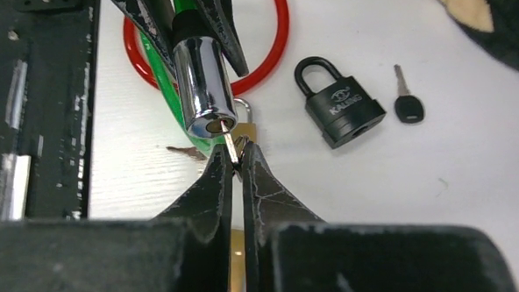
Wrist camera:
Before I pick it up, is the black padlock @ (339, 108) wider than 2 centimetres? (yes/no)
Yes
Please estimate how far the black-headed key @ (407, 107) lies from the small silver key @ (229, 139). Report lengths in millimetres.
263 millimetres
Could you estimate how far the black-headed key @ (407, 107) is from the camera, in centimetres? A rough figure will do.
35 centimetres
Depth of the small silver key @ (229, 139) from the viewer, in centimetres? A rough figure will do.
14 centimetres
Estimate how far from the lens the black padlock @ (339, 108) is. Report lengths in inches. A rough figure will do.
13 inches
